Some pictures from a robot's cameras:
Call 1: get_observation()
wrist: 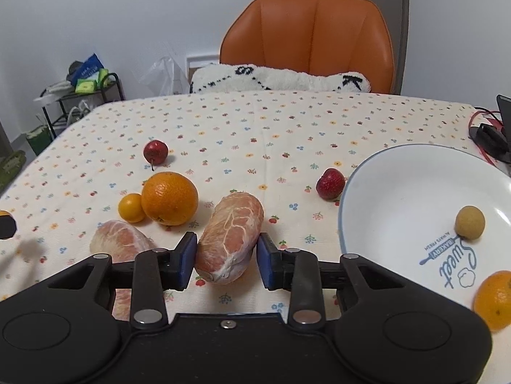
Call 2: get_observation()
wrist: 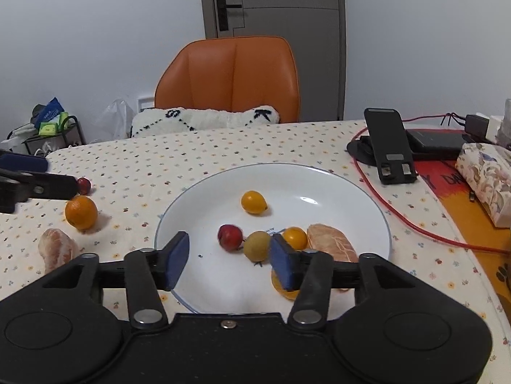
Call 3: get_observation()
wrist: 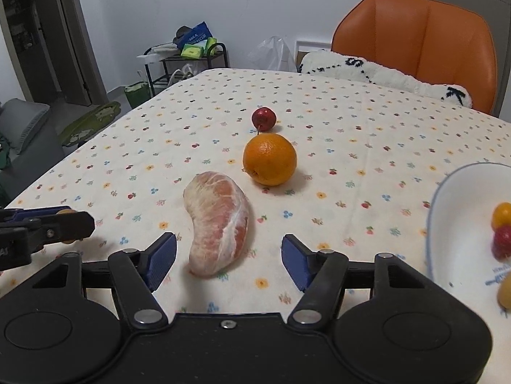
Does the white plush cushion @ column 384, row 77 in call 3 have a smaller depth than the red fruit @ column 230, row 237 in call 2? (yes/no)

no

